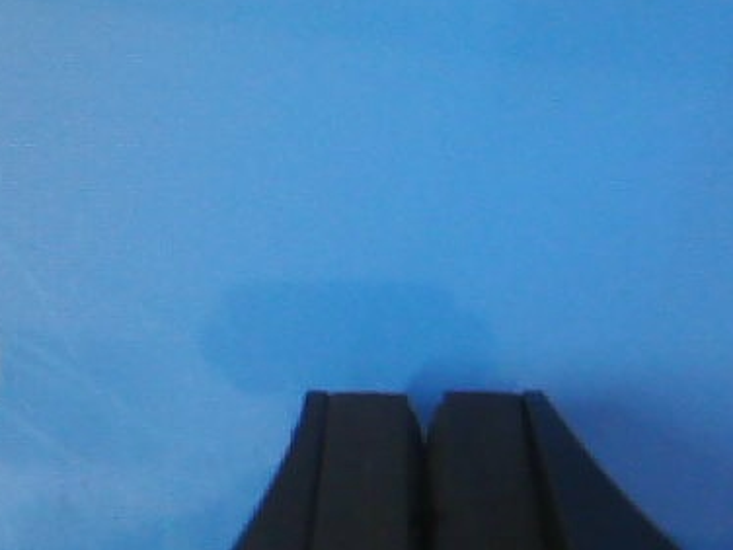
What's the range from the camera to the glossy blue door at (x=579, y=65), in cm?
Somewhere near 14.0 cm.
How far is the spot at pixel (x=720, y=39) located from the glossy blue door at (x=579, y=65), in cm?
Best guess: 2.1 cm.
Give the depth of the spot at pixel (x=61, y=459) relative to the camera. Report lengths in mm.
About 130 mm from the camera.
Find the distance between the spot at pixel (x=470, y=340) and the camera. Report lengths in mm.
Depth: 131 mm.
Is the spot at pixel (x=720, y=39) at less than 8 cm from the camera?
No
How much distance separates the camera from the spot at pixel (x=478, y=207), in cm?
Around 13.5 cm.
